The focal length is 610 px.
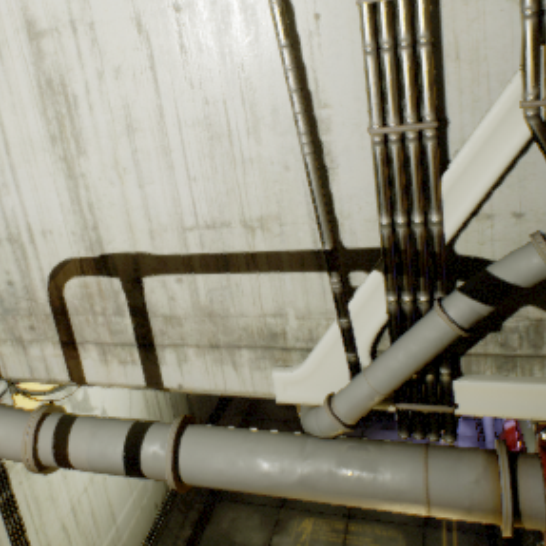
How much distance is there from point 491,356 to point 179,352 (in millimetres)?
2525

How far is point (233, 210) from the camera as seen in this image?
15.7 feet

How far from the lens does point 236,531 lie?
13.7 metres

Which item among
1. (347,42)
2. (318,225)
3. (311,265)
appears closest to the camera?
(347,42)

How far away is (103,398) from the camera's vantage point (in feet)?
36.1

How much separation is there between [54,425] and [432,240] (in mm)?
3797

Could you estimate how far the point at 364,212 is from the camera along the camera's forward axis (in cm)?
456

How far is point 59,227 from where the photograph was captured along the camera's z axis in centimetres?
525

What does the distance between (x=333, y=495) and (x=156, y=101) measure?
333cm

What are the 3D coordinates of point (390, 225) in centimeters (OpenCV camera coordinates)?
(80, -36, 443)

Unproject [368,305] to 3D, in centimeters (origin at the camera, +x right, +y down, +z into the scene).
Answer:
(68, 22, 476)

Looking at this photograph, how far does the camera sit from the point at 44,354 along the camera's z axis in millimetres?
5918

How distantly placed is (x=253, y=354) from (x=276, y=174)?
1.63 metres

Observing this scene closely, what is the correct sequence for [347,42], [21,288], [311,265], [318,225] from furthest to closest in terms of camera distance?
[21,288] > [311,265] > [318,225] > [347,42]

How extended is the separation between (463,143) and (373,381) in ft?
5.93

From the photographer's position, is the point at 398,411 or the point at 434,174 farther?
the point at 398,411

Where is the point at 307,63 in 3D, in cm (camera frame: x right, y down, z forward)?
(22, -147, 420)

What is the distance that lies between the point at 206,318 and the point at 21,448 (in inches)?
86.3

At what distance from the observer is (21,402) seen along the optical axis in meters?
8.78

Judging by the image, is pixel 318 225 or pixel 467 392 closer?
pixel 318 225

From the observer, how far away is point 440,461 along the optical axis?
4807 millimetres

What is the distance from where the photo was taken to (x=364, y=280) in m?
4.74
